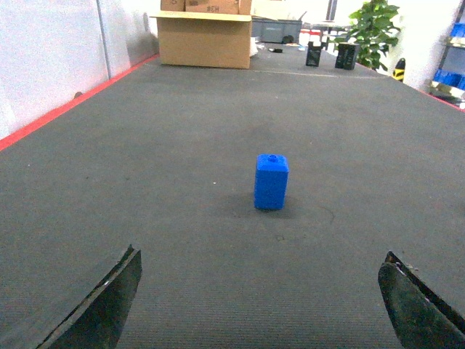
The blue crate at (272, 174) — how wide is it in reality? Reply in plain English.
Answer:
Probably around 4.5 cm.
The length of the blue crate at (272, 174) is what? Reply in plain English.
Answer:
Around 8.3 cm, longest side.
What depth does the camera see the blue crate at (272, 174) at? Reply in plain English.
Answer:
Its depth is about 41.9 cm.
